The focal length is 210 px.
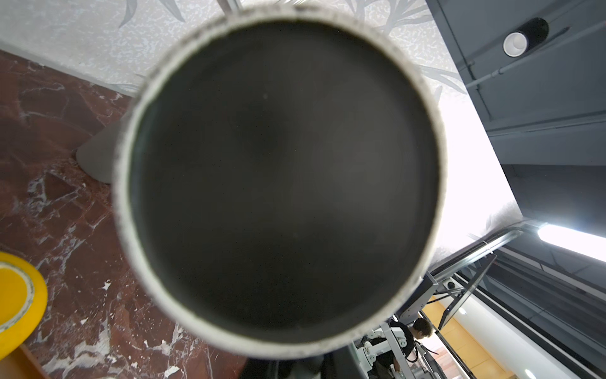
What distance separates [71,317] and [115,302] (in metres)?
0.053

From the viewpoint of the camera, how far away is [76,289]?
278 millimetres

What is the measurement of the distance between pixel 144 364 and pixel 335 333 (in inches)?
15.12

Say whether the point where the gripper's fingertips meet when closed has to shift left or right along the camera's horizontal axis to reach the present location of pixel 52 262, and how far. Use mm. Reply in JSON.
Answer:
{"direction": "left", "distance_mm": 316}

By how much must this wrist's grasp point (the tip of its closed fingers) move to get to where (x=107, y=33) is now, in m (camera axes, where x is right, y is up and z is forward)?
(-0.429, 0.372, 0.375)

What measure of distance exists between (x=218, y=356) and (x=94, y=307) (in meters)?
0.243

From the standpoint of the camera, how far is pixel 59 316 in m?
0.251

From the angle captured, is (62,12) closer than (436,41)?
Yes

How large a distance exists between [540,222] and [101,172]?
1.249 metres

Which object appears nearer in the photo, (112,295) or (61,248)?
(61,248)

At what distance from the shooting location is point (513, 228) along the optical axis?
770 millimetres

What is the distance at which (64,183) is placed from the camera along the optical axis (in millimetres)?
330

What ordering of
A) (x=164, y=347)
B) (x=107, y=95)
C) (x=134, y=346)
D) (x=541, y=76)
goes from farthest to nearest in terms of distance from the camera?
(x=541, y=76)
(x=107, y=95)
(x=164, y=347)
(x=134, y=346)

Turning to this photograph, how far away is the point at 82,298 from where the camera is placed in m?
0.278

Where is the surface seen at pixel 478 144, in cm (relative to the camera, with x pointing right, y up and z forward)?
(63.0, 14.8, 75.4)

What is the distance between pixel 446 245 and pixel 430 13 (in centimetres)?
76.5

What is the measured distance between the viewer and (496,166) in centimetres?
76.4

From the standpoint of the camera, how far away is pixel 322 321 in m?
0.072

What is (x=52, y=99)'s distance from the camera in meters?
0.382

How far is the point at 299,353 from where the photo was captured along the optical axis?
2.38 inches

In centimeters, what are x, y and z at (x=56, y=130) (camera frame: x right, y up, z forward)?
(-41.9, 9.3, 36.2)

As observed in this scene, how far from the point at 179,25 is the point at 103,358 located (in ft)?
2.197

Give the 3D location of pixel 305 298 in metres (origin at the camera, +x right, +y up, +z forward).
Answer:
(0.001, -0.037, 0.076)

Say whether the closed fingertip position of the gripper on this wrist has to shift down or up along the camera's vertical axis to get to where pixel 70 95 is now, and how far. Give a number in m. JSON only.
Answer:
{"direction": "up", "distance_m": 0.225}

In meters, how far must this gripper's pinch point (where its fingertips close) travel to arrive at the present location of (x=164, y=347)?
0.381

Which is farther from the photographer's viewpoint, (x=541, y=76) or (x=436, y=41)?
(x=541, y=76)

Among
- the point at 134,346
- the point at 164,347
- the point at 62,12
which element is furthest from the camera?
the point at 62,12
